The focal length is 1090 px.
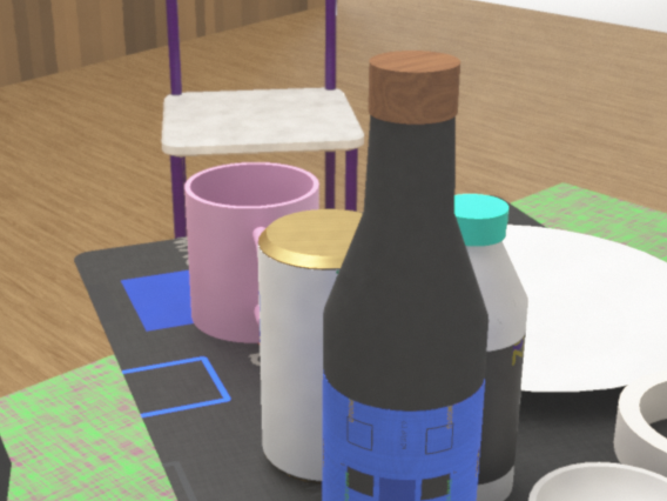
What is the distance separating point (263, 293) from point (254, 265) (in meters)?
0.139

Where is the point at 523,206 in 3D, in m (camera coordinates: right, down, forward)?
(0.152, -0.035, 0.888)

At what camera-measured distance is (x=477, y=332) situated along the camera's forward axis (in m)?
0.385

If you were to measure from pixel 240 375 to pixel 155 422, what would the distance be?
0.066 meters

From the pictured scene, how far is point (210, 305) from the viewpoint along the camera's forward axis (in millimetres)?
669

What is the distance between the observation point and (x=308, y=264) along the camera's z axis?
0.487 meters

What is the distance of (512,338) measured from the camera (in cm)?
48.9

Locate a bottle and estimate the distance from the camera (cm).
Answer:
(404, 338), 37.3 cm

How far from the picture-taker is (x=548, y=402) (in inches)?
23.99

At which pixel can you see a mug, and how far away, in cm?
[236, 239], 64.3 cm

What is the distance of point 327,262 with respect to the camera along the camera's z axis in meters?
0.487

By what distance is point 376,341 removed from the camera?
0.375 metres

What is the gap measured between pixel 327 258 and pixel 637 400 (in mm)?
191

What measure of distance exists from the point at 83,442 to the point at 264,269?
0.149 m

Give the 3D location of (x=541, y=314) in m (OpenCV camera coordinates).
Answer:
(0.132, 0.041, 0.700)

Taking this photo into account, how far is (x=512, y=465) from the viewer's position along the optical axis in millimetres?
525
